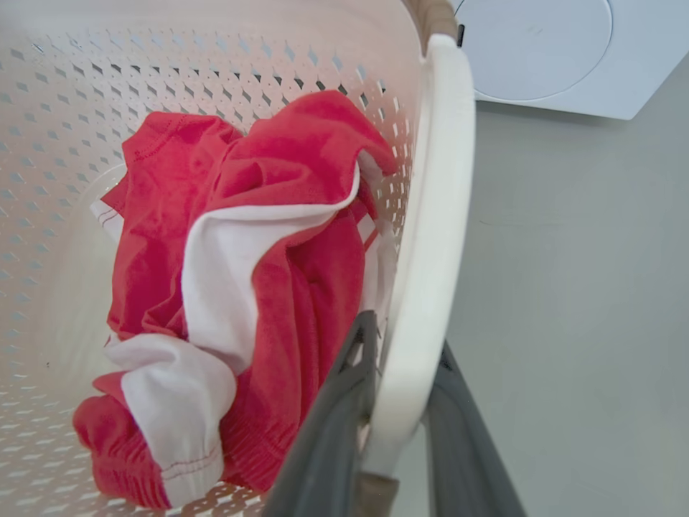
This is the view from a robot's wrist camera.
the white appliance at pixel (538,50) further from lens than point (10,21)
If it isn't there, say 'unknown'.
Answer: Yes
